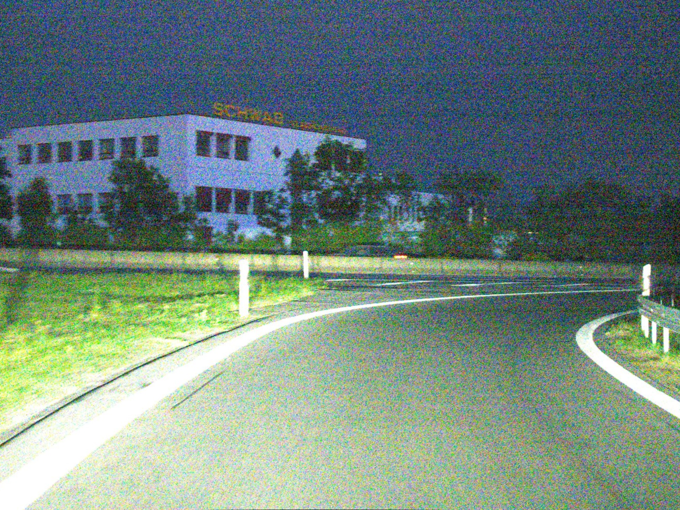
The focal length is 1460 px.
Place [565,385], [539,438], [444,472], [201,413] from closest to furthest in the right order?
[444,472], [539,438], [201,413], [565,385]

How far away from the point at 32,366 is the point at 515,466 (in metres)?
7.34

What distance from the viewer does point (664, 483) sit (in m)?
9.62

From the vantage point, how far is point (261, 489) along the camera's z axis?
8.80 metres

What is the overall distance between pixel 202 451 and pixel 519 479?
2.24m

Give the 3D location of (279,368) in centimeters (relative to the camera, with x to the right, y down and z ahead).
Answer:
(-70, 131, 1684)

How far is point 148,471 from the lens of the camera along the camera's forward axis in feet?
30.8

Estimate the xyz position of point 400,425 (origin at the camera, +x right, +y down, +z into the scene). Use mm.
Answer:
(509, 1416, 12180)

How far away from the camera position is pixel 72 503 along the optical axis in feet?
26.6

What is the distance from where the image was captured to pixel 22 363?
16.1 m

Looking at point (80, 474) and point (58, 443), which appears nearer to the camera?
point (80, 474)

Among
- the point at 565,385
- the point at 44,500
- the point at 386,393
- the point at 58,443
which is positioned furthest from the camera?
the point at 565,385

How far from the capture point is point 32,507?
7.94 m

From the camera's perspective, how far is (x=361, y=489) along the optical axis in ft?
29.3

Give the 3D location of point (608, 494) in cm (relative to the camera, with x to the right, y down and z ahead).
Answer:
(167, 148, 909)

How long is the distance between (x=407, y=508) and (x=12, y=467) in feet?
8.66

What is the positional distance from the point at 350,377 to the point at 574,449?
545cm

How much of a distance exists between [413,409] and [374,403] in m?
0.51

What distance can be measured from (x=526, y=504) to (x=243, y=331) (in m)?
14.2

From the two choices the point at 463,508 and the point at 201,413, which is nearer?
the point at 463,508

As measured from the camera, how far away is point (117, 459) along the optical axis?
9.83 metres

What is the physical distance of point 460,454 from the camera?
34.7 ft

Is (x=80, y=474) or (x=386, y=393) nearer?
(x=80, y=474)
